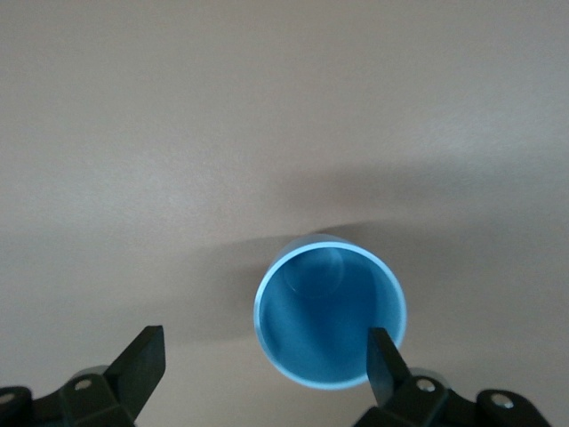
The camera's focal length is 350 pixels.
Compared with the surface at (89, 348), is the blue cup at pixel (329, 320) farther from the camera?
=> no
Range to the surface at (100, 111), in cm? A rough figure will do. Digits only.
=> 27
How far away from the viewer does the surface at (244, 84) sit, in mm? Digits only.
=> 266
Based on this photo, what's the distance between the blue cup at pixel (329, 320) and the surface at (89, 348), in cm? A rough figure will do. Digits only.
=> 20
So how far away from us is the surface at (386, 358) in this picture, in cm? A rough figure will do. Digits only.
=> 12
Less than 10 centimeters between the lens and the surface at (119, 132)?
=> no
